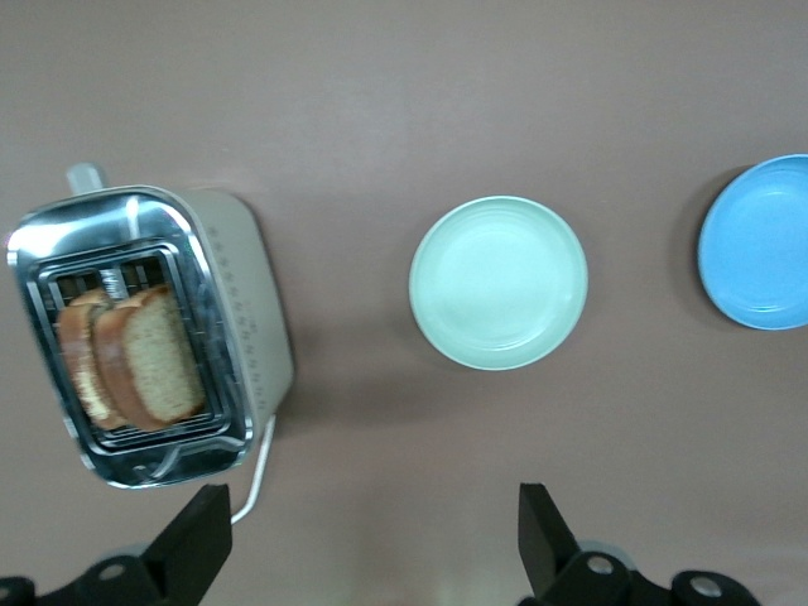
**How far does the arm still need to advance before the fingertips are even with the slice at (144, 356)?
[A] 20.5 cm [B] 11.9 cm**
A

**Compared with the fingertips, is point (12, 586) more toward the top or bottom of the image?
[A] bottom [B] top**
A

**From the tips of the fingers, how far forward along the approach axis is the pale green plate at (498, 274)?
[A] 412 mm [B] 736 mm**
A

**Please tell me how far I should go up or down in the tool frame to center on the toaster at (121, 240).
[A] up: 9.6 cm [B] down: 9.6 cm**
A

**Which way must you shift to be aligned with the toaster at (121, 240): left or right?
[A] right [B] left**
B

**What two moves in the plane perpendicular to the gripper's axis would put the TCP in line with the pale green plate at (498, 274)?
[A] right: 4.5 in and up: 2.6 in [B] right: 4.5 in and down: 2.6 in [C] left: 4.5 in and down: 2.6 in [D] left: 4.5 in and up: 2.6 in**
A

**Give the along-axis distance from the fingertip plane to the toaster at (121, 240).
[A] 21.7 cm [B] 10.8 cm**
A

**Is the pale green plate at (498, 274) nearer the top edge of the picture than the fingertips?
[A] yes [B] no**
A

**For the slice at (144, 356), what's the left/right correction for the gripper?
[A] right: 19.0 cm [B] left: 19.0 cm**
B

